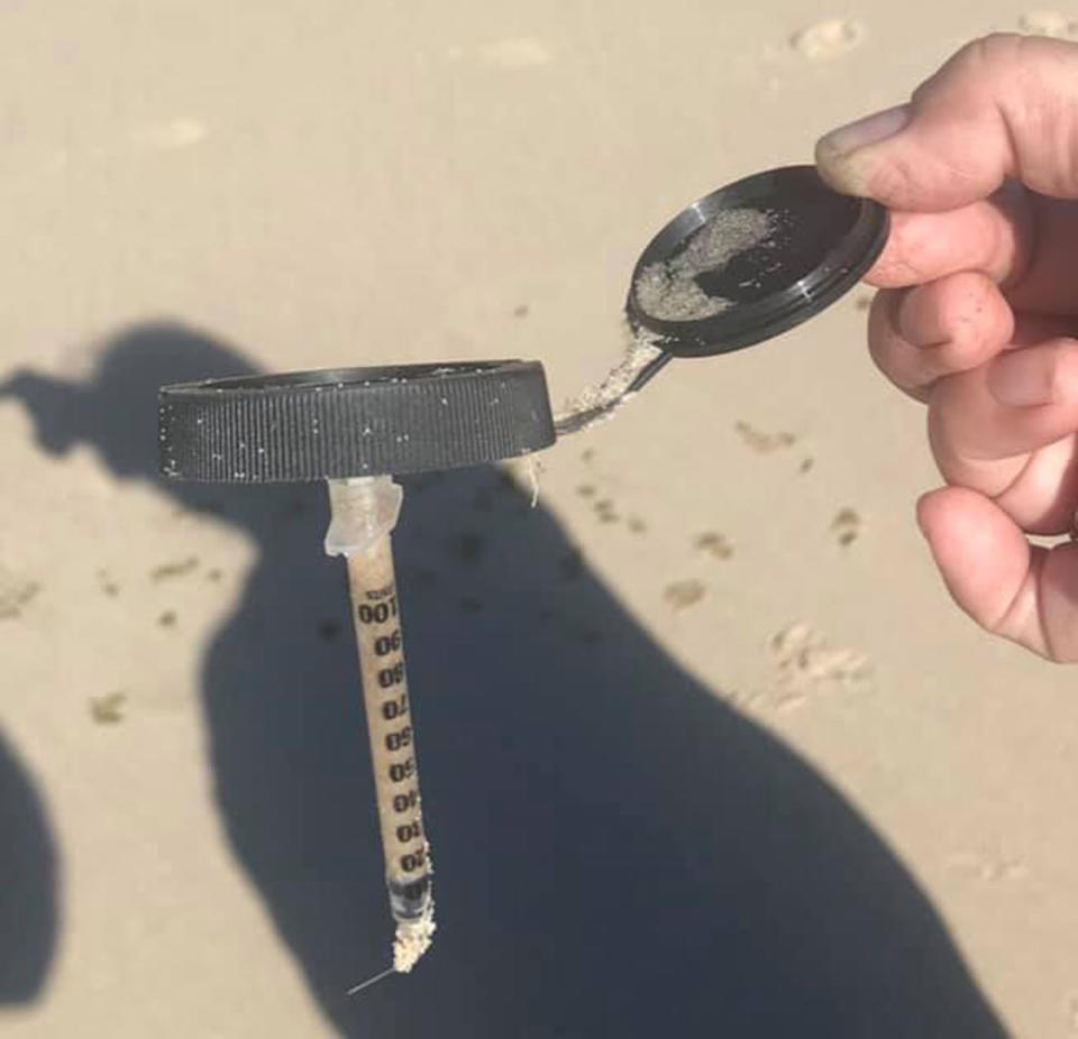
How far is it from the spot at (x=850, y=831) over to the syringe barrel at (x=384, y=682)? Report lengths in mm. 212 mm
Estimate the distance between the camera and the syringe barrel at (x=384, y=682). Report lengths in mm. 419 mm
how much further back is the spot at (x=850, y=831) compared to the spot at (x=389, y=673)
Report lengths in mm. 177 mm
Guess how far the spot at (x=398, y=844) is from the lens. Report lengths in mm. 428 mm
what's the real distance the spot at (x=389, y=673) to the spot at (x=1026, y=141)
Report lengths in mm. 165 mm
